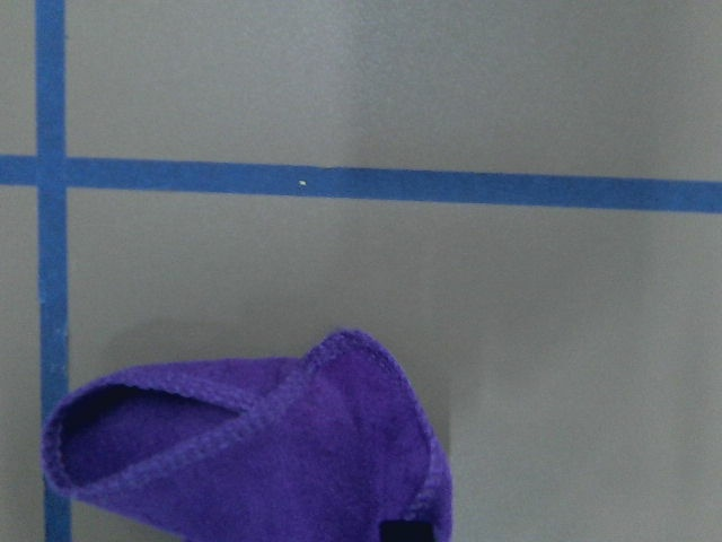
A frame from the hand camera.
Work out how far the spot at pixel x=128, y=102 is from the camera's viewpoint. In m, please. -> The depth is 0.171 meters.
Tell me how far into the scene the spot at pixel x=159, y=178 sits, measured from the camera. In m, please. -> Somewhere near 0.173 meters.
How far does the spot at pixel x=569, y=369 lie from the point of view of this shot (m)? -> It's 0.175 meters away.
